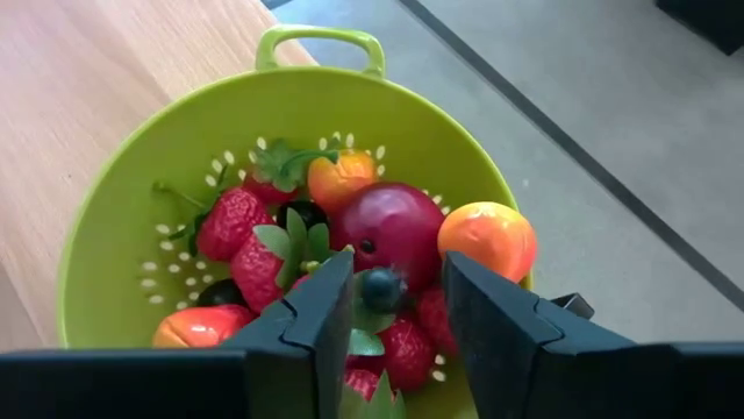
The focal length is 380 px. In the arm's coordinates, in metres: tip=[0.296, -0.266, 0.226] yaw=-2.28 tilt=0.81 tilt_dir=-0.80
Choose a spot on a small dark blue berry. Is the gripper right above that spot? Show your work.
Small dark blue berry: at (381, 289)
Where the gripper would land: (398, 283)
Error right in the picture ≈ -0.004 m
Error up in the picture ≈ -0.002 m
Picture right, in the arm's axes = (cos(yaw), sin(yaw)) = (cos(-2.28), sin(-2.28)) = (-0.651, -0.759)
Picture up, in the arm's axes = (-sin(yaw), cos(yaw)) = (0.759, -0.651)
Move = error right × picture right + error up × picture up = -0.004 × (-0.651, -0.759) + (-0.002) × (0.759, -0.651) = (0.001, 0.004) m
Goal = tip + move = (0.296, -0.266) + (0.001, 0.004) = (0.297, -0.262) m
Distance to move = √(0.001² + 0.004²) = 0.004 m
Lined up (within 0.02 m)? 0.004 < 0.02, so yes
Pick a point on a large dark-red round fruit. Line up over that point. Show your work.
Large dark-red round fruit: at (393, 225)
Where the gripper would land: (398, 283)
Error right in the picture ≈ 0.000 m
Error up in the picture ≈ 0.021 m
Picture right, in the arm's axes = (cos(yaw), sin(yaw)) = (cos(-2.28), sin(-2.28)) = (-0.651, -0.759)
Picture up, in the arm's axes = (-sin(yaw), cos(yaw)) = (0.759, -0.651)
Move = error right × picture right + error up × picture up = 0.000 × (-0.651, -0.759) + 0.021 × (0.759, -0.651) = (0.016, -0.014) m
Goal = tip + move = (0.296, -0.266) + (0.016, -0.014) = (0.312, -0.280) m
Distance to move = √(0.016² + (-0.014)²) = 0.021 m
Lined up already (within 0.02 m)? 0.021 ≥ 0.02, so no
